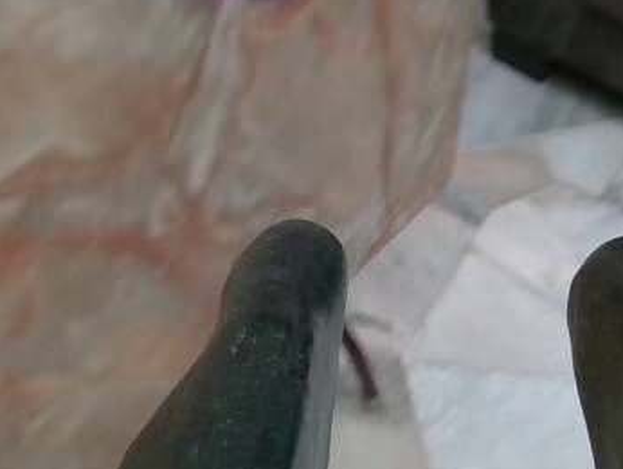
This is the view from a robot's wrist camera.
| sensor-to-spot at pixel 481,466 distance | 897mm. |
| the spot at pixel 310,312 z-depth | 83mm. |
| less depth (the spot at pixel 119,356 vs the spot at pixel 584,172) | The spot at pixel 119,356. |
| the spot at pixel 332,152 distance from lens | 636mm. |
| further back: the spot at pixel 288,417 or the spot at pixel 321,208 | The spot at pixel 321,208. |
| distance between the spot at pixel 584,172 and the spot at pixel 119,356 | 929mm. |
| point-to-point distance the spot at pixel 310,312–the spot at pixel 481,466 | 889mm. |
